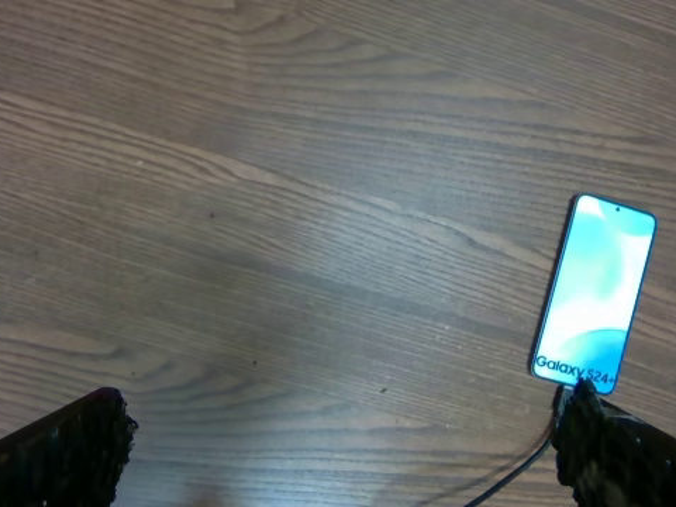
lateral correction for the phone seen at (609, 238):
Right
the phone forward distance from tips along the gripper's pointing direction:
277 millimeters
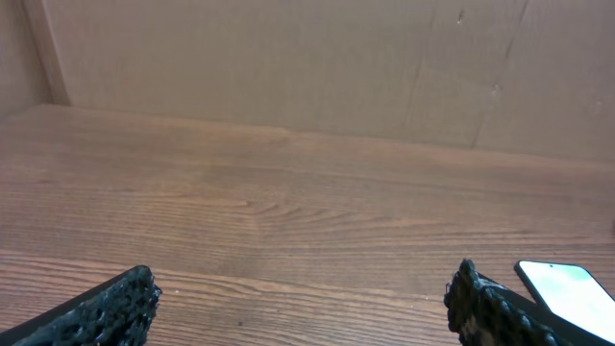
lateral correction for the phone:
Right
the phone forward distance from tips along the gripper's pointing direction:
159 millimeters
